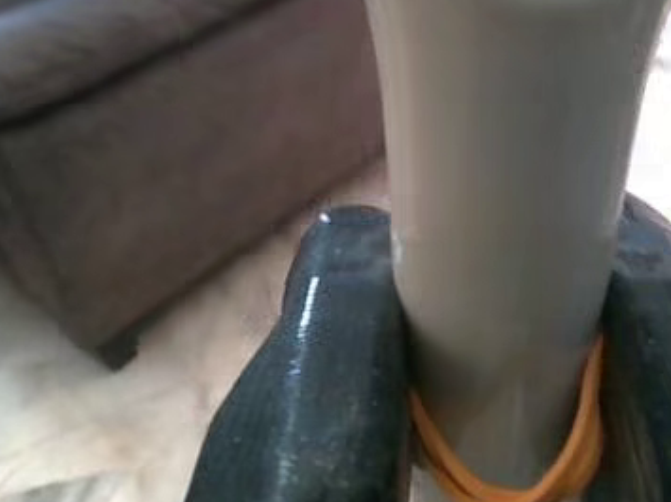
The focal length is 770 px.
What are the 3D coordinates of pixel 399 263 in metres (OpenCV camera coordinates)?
(0.006, 0.001, 0.070)

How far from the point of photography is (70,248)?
107.5cm

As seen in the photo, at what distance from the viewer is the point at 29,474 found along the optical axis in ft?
3.851

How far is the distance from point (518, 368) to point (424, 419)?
0.010 m

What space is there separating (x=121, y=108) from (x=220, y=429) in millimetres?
1020

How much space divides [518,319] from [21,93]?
3.211 ft

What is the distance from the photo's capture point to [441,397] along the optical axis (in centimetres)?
7.2

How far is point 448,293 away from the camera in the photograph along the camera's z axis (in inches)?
2.63

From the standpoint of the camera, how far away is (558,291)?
6.5 centimetres

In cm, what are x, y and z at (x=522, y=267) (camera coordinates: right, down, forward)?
(1.6, 0.1, 6.4)

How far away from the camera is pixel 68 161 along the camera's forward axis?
1.012m

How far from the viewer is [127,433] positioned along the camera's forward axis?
3.913ft

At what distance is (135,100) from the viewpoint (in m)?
1.040

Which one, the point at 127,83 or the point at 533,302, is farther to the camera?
the point at 127,83

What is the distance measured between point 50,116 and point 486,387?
994 millimetres

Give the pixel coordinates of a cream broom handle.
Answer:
[507,121]

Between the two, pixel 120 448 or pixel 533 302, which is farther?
pixel 120 448
